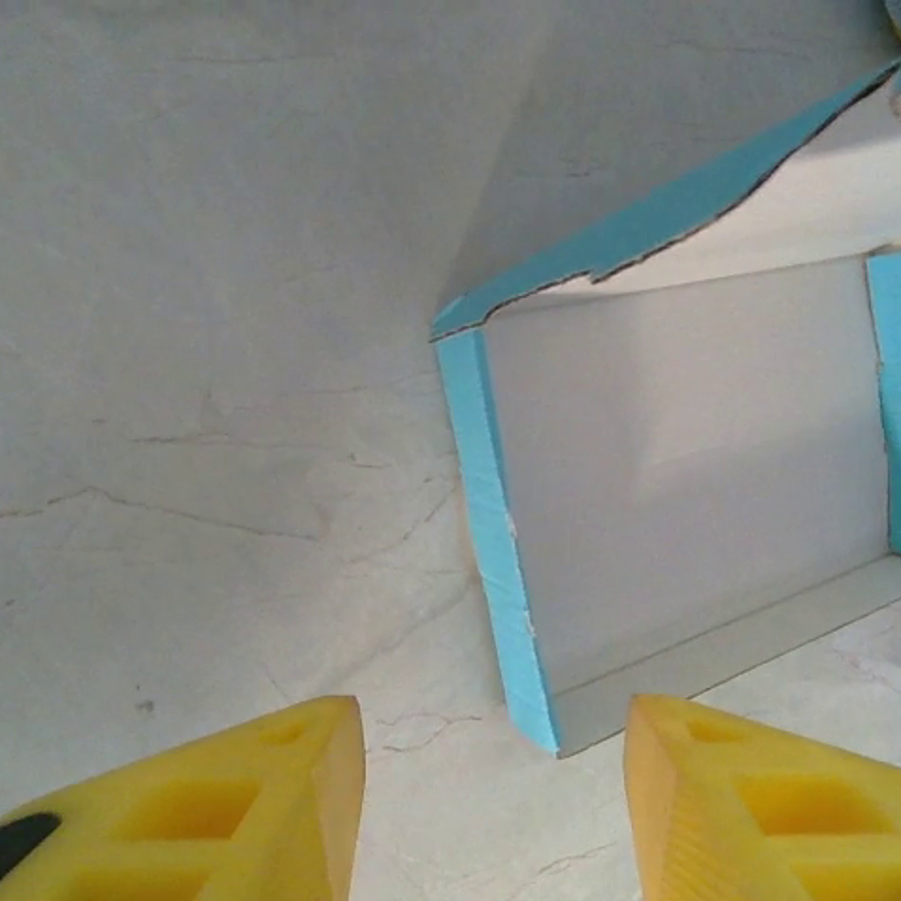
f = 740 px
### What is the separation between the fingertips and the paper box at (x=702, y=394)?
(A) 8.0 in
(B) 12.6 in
(A)

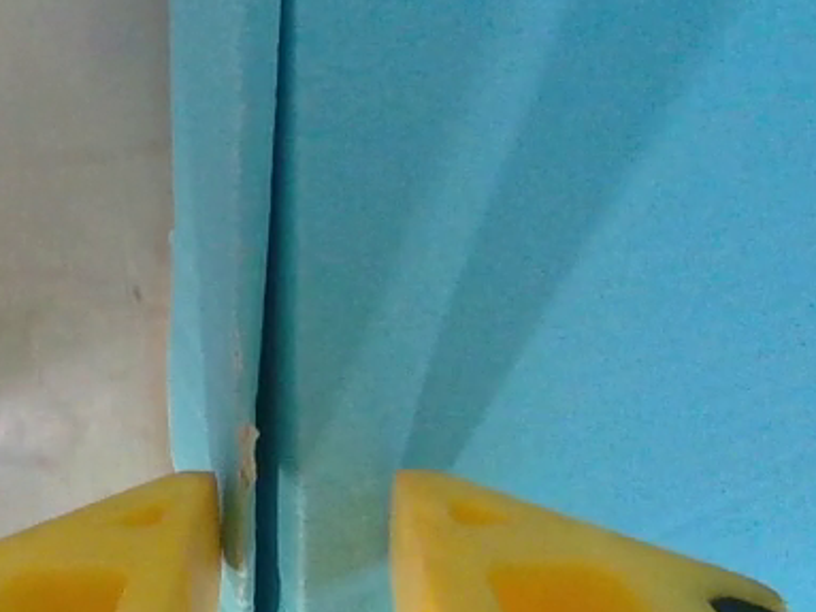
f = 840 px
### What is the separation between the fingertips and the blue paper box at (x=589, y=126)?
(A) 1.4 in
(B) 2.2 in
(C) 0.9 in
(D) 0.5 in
(B)

